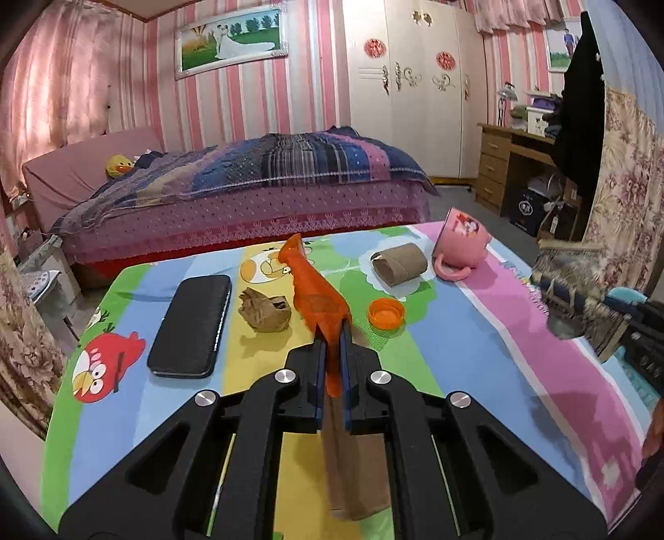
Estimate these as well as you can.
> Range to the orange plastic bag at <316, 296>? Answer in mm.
114 millimetres.
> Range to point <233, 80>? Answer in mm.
2156 millimetres.
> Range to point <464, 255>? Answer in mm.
312 millimetres.
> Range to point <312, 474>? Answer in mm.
138 millimetres.
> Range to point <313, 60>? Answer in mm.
2167 millimetres.
